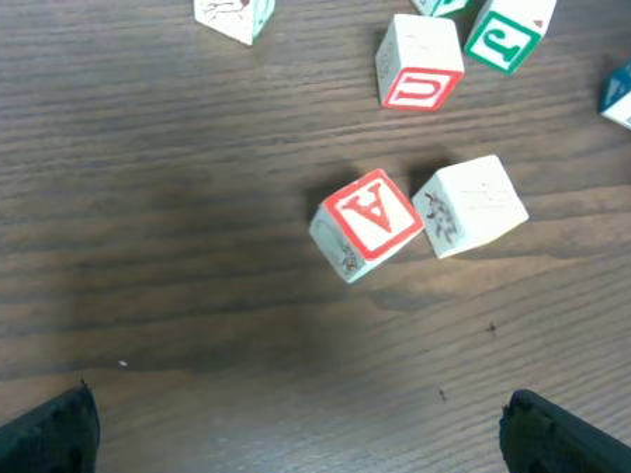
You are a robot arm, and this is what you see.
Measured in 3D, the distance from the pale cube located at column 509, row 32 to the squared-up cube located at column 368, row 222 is 14 centimetres.
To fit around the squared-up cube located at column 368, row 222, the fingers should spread 4 centimetres.
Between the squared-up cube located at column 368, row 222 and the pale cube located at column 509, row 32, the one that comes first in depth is the squared-up cube.
